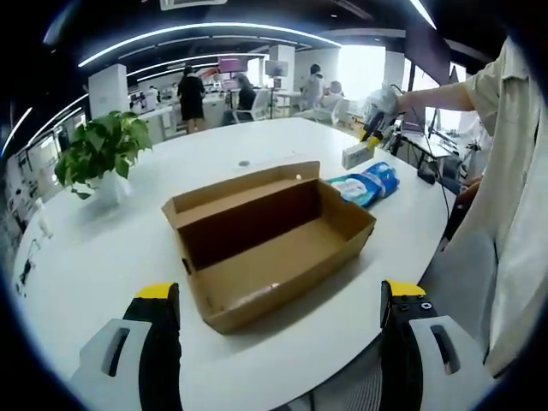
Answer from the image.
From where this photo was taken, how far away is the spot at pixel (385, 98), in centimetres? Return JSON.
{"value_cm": 35.3}

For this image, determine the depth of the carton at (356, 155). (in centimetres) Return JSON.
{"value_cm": 48.0}

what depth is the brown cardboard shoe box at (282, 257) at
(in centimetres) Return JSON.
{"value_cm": 31.9}

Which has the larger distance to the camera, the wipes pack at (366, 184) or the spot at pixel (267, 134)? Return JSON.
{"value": "spot at pixel (267, 134)"}

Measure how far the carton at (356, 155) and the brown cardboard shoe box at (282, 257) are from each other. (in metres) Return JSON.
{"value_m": 0.360}

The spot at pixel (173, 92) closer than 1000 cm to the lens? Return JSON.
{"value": true}

